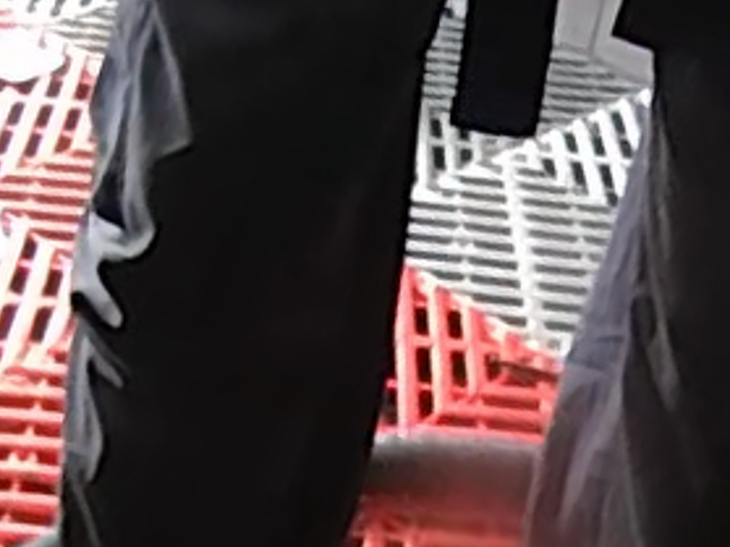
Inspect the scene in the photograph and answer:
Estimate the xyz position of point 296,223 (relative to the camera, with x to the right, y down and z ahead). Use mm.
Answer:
(-27, -19, 563)

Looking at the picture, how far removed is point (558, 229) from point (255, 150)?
96.3 centimetres

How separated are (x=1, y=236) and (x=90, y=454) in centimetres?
74.5

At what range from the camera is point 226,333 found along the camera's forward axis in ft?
1.915

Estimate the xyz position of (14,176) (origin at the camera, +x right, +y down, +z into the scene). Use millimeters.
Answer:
(-345, -95, 1424)

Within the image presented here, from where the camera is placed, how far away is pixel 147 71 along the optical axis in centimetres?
54.1

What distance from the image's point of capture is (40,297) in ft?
4.165

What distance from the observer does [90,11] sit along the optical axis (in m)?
1.760

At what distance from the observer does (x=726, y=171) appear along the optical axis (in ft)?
1.693

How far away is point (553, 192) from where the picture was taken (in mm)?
1541

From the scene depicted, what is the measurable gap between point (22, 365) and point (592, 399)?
0.635 m

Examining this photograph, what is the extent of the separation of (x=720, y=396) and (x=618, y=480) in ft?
0.409

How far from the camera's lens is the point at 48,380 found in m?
1.187

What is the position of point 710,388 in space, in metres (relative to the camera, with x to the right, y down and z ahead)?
(0.125, 0.042, 0.545)

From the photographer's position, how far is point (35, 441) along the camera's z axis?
1.123 m

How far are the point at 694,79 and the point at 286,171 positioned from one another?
0.149 m

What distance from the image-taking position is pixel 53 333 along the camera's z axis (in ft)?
4.040

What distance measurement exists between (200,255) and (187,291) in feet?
0.064
